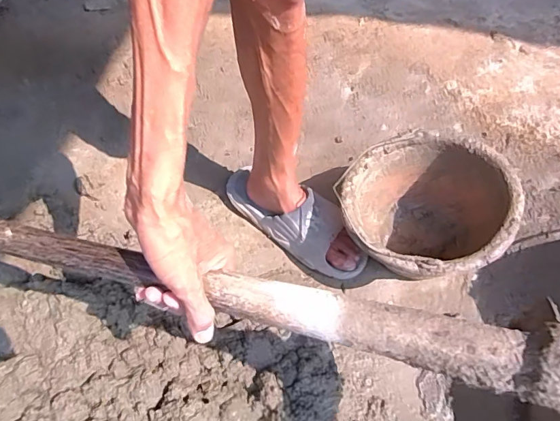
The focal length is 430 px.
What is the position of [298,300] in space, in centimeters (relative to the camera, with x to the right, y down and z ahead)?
(1.4, 7.6, 36.0)

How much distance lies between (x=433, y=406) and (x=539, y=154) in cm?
50.2

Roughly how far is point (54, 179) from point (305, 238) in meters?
0.54

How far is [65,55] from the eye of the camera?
0.98 m

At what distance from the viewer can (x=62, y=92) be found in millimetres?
940

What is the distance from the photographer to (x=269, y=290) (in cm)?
36.4

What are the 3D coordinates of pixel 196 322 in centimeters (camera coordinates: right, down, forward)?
(-7.4, 9.7, 36.2)

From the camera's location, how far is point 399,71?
922mm

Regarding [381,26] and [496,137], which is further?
[381,26]

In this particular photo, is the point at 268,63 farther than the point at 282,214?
No

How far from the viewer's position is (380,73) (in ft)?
3.04

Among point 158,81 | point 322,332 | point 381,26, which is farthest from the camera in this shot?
point 381,26

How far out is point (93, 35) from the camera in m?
1.01

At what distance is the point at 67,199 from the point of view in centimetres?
83.9

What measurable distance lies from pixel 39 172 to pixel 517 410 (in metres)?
0.89

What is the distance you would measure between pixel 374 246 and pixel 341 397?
9.09 inches

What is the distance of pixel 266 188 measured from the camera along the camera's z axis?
0.77 metres

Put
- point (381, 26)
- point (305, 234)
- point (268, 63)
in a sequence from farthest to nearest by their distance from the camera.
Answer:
point (381, 26), point (305, 234), point (268, 63)

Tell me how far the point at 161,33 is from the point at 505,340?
0.34 metres

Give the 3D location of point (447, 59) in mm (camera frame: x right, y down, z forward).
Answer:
(340, -310, 918)

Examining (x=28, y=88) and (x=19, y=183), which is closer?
(x=19, y=183)

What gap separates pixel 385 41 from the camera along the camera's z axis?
0.94 meters

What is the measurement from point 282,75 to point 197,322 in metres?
0.36
